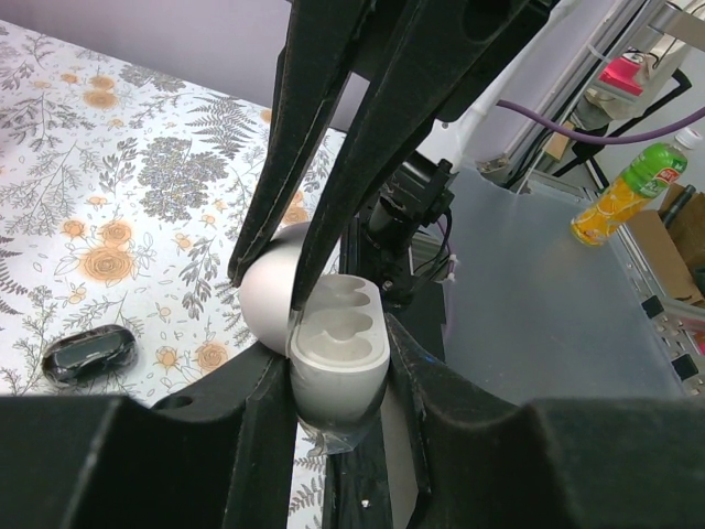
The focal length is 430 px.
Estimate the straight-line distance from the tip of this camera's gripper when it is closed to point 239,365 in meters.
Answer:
0.060

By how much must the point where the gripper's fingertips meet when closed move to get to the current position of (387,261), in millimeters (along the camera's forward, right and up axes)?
(392, 56, 26)

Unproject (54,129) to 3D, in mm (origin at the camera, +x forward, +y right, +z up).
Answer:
(507, -344, 165)

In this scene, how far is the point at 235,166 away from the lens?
57.2 cm

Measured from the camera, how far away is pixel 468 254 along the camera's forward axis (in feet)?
2.052

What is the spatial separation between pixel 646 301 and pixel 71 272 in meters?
0.803

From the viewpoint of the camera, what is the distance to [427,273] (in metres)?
0.561

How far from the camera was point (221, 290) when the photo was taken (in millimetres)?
444

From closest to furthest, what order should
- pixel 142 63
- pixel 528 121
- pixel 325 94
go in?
1. pixel 325 94
2. pixel 142 63
3. pixel 528 121

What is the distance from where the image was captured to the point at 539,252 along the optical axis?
27.14 inches

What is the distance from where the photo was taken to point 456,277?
58.4 centimetres

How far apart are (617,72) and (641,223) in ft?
3.183

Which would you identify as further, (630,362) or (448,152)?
(630,362)

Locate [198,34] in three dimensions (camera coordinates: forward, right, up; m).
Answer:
(0.654, -0.222, 0.357)

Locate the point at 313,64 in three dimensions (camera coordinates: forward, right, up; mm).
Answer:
(89, -6, 42)

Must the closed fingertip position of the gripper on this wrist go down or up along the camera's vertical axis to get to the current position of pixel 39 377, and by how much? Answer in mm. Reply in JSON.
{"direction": "down", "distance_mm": 68}

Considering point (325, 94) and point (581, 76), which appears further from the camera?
point (581, 76)

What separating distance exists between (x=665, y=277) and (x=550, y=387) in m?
1.667

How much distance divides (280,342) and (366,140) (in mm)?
48

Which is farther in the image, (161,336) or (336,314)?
(161,336)

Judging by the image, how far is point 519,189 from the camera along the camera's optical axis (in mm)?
784

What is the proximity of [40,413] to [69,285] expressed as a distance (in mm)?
424

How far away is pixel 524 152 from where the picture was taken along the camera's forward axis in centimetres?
75.3

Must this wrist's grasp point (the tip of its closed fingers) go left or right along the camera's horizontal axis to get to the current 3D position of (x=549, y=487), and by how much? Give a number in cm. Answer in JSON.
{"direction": "right", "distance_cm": 1.6}

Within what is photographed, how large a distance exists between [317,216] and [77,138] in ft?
1.747

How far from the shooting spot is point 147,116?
1.896ft

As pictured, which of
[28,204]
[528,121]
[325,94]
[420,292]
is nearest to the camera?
[325,94]
